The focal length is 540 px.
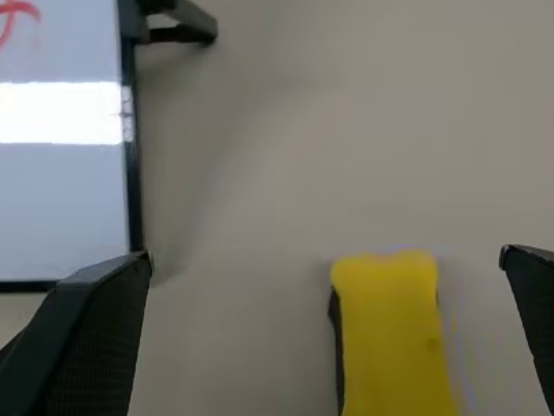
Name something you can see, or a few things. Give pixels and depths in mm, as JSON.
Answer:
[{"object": "eraser", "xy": [395, 363], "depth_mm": 172}]

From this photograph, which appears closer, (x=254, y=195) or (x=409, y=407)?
(x=409, y=407)

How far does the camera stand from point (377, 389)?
168 mm

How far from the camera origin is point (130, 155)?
0.657ft

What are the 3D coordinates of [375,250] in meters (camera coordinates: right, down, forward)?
(0.038, 0.017, 0.212)

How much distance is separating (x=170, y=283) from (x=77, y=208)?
0.045m

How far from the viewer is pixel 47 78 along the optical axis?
0.649ft

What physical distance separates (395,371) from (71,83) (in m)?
0.152

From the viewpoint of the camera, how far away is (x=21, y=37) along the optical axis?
19.7 centimetres

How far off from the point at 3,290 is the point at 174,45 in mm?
133

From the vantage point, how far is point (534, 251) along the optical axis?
0.317 feet

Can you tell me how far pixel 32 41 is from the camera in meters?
0.197

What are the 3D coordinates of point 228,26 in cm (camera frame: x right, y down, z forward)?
(-2.3, -8.7, 26.0)

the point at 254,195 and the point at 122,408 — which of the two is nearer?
the point at 122,408

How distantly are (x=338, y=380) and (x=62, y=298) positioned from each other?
0.421 feet

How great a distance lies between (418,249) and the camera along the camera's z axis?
21.0 cm

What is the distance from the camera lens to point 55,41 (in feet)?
0.647

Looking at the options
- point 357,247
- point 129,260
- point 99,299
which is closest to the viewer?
point 99,299
